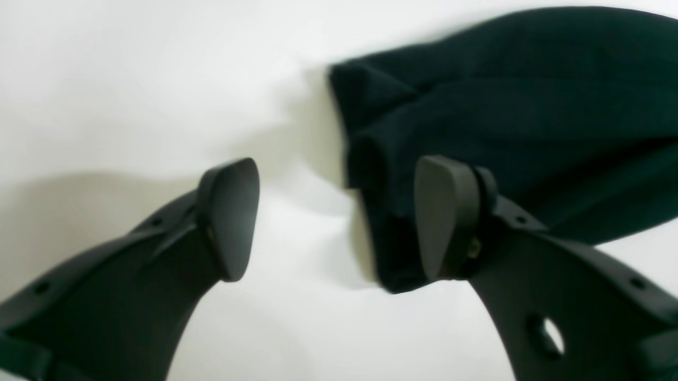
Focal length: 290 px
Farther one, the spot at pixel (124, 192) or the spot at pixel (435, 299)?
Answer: Of the spot at pixel (124, 192) and the spot at pixel (435, 299), the more distant from the viewpoint is the spot at pixel (435, 299).
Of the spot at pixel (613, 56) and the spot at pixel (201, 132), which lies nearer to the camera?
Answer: Of the spot at pixel (201, 132) and the spot at pixel (613, 56), the one nearer the lens is the spot at pixel (201, 132).
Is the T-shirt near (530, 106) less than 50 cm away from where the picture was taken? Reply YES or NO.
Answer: YES
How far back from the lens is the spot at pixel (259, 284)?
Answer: In camera coordinates, the spot at pixel (259, 284) has a depth of 17.4 cm.
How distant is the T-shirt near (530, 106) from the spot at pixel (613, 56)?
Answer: Straight-line distance, the spot at pixel (613, 56) to the T-shirt near (530, 106): 7.0 cm.
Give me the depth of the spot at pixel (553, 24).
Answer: From the look of it, the spot at pixel (553, 24) is 17.9 cm from the camera.
